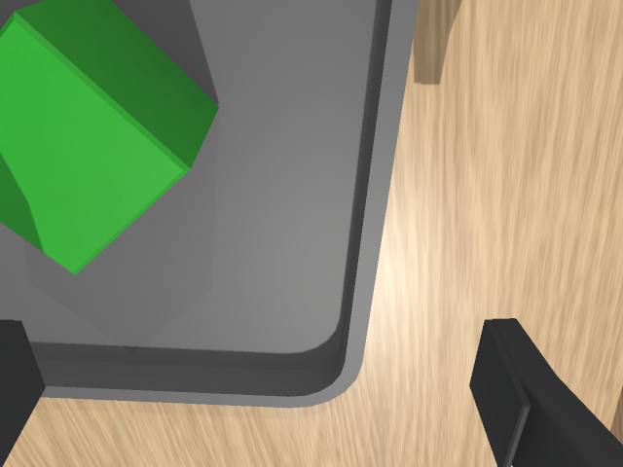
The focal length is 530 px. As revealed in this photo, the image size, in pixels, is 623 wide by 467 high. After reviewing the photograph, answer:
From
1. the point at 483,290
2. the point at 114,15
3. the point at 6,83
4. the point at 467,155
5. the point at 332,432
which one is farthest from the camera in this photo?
the point at 332,432

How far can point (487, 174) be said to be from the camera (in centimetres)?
16.0

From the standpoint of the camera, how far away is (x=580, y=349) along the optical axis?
0.20m

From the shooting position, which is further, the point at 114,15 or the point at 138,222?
the point at 138,222

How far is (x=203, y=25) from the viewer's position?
13.4cm

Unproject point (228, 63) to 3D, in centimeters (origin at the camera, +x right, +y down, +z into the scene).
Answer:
(-2.2, -4.5, 14.0)

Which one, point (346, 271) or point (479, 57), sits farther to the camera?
point (346, 271)

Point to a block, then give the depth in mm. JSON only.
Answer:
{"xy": [89, 125], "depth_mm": 105}

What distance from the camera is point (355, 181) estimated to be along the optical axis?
158mm

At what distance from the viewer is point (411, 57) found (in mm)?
142

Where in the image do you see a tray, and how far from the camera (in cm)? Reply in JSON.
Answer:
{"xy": [242, 222], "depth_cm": 16.6}

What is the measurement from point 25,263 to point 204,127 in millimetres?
89

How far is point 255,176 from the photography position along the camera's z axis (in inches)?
6.18

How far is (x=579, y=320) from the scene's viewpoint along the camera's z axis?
0.19 metres

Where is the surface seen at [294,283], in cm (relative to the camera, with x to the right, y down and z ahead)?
(-0.6, 1.7, 17.8)

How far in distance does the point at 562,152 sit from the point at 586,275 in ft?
0.16

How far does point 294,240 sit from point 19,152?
0.275 ft

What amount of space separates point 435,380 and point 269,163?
113 mm

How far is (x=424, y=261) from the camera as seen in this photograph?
177 millimetres
